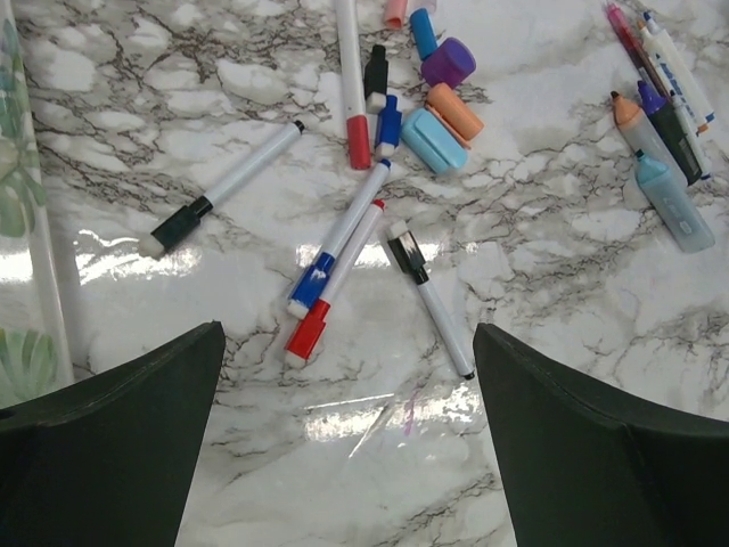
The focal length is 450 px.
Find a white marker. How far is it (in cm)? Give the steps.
Pixel: (178, 227)
Edge pixels: (142, 255), (303, 127)
Size in pixels = sqrt((303 - 142)^2 + (255 - 127)^2) = 206 px
Physical size: about 11.3 cm
Depth = focal length * physical size / size in pixels = 450 * 11.3 / 206 = 24.7 cm
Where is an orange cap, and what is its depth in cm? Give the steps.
Pixel: (444, 103)
Edge pixels: (430, 89), (474, 135)
Size in pixels = sqrt((474 - 430)^2 + (135 - 89)^2) = 64 px
Physical size: about 4.0 cm
Depth = focal length * physical size / size in pixels = 450 * 4.0 / 64 = 28.1 cm
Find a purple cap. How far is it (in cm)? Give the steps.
Pixel: (451, 63)
Edge pixels: (429, 84), (466, 48)
Size in pixels = sqrt((466 - 429)^2 + (84 - 48)^2) = 52 px
Physical size: about 3.1 cm
Depth = focal length * physical size / size in pixels = 450 * 3.1 / 52 = 26.8 cm
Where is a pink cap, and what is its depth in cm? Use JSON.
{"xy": [393, 23], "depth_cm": 29.1}
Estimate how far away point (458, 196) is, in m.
0.302
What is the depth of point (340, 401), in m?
0.263
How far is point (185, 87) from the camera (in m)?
0.243
